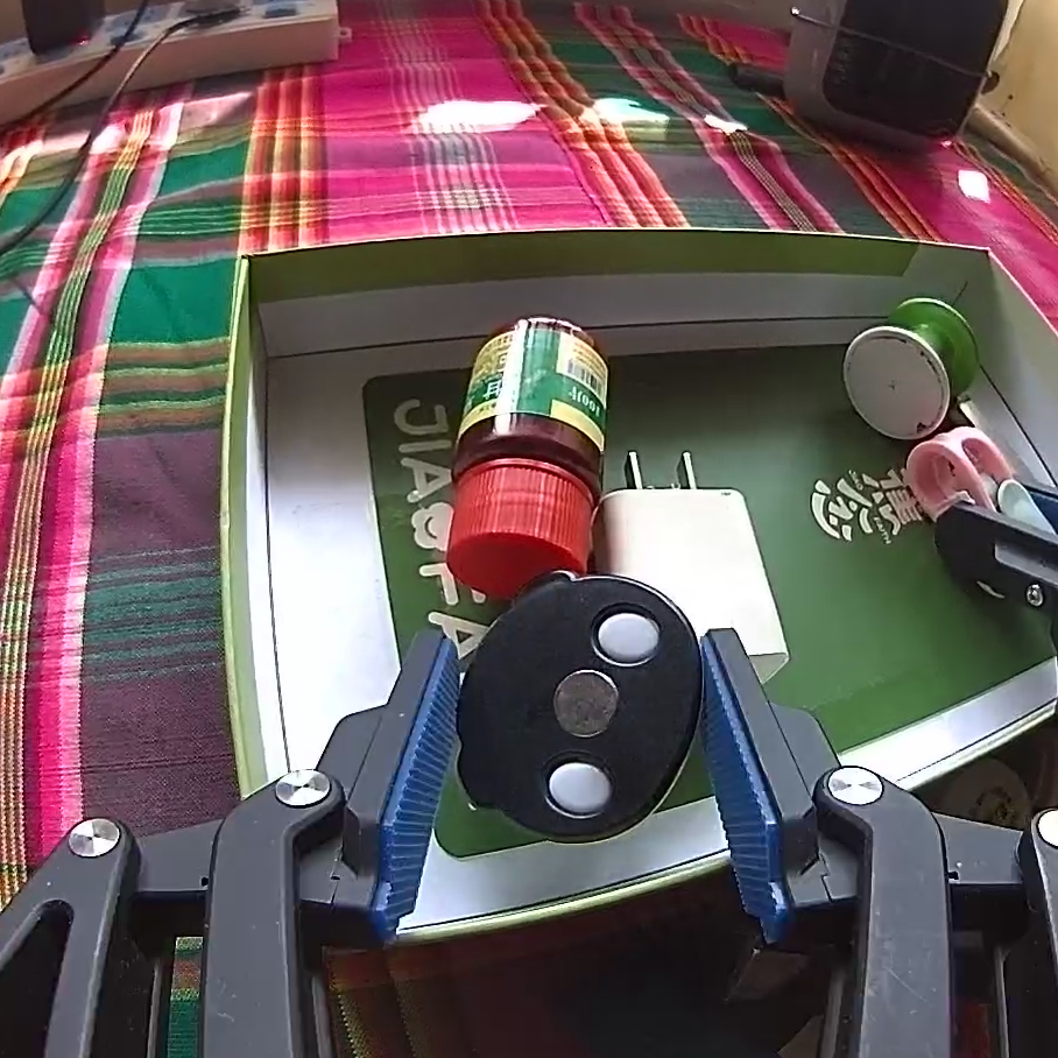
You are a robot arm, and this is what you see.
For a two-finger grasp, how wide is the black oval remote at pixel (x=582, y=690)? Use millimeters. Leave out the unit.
37
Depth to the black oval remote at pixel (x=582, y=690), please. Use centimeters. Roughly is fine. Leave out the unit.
11
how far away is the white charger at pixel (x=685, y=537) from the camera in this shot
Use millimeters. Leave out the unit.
143
